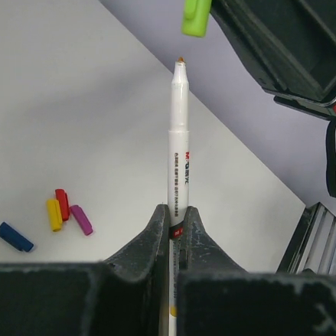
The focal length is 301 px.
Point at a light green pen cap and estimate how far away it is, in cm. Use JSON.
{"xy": [197, 12], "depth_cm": 12.3}
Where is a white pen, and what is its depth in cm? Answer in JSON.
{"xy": [178, 138], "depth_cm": 13.1}
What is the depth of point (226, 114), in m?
0.676
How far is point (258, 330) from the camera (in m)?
0.030
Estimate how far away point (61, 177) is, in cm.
40.1
